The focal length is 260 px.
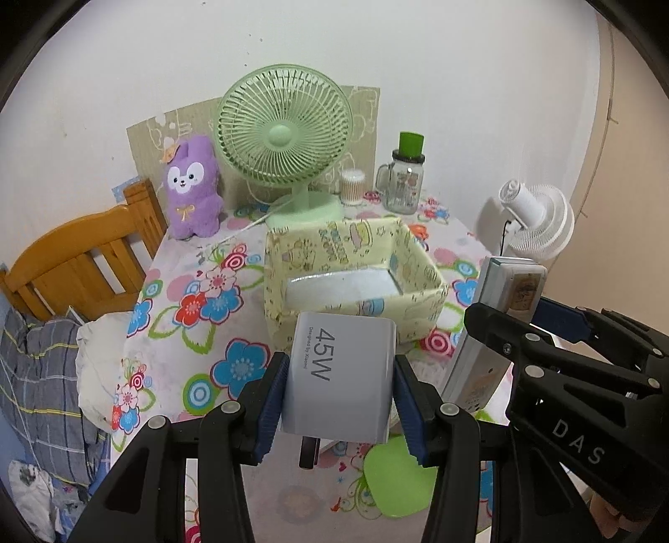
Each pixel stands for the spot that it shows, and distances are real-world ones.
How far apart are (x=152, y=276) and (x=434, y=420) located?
537 millimetres

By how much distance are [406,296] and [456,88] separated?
25.26 inches

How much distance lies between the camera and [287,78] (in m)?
0.259

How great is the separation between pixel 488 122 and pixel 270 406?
2.877 feet

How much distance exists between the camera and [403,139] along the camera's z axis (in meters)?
0.451

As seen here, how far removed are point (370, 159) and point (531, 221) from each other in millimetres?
545

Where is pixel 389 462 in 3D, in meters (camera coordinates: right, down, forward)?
(0.053, 0.176, 0.219)

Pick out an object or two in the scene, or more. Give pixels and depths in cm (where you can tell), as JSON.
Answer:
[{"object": "green fan", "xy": [289, 138], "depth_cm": 32.1}, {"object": "purple plush", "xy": [192, 188], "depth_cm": 43.6}, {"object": "yellow patterned box", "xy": [422, 259], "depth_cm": 30.9}, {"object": "wooden bed", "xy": [84, 259]}, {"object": "cotton-swab tub", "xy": [352, 186], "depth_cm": 55.4}]

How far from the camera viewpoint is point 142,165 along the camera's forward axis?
42.5 centimetres

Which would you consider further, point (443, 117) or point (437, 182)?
point (437, 182)

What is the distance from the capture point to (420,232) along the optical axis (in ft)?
1.700

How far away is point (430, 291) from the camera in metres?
0.262

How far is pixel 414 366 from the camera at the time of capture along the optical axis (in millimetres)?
293

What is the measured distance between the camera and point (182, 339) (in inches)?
12.87

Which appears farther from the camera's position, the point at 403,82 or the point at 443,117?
the point at 443,117

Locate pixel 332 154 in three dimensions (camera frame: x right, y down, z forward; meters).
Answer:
(-0.009, -0.221, 0.372)

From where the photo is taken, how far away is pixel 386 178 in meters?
0.530

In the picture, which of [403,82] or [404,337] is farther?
[403,82]
